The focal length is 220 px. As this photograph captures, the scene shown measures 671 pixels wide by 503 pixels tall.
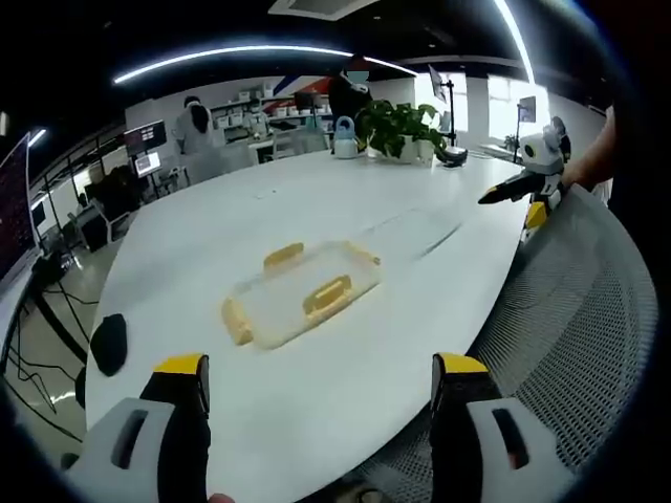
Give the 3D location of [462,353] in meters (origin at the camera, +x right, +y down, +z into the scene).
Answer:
(0.127, 0.096, 0.170)

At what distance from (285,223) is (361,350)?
301mm

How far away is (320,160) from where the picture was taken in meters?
0.985

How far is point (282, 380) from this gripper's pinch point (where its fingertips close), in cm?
8.5

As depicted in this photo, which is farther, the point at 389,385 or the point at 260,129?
the point at 260,129

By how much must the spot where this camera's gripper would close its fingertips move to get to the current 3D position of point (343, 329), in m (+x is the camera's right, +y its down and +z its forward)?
(0.016, 0.026, 0.090)

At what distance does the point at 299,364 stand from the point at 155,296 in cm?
26.2

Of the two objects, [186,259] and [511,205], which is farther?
[511,205]

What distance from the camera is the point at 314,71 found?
13.572 feet

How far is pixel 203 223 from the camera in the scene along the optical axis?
480mm

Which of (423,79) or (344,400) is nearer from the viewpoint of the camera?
(344,400)

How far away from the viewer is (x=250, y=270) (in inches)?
12.08

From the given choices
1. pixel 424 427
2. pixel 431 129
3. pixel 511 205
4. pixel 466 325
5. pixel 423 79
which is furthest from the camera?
pixel 423 79

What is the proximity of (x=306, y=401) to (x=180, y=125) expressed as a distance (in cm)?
273.1

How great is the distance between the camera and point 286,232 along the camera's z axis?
397mm

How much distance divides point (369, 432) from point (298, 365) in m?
0.088

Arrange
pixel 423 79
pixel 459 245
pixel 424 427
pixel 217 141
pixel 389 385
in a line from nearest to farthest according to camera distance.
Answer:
pixel 424 427 → pixel 389 385 → pixel 459 245 → pixel 217 141 → pixel 423 79

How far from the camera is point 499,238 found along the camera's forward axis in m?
0.331

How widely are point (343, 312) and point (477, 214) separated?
397 mm

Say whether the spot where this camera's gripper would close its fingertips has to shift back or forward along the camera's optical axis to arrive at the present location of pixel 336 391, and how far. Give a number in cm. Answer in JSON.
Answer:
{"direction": "forward", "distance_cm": 3.5}

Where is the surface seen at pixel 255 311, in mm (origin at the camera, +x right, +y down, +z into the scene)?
(-86, 67, 241)

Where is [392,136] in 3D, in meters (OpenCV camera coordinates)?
(0.246, -0.460, 0.768)

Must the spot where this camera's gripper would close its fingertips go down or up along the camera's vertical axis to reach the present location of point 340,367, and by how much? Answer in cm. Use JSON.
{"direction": "down", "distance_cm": 5.0}

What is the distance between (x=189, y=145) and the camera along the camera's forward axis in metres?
1.864

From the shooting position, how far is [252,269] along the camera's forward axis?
0.308 m

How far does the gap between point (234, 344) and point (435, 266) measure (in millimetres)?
269

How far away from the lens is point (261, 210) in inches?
19.84
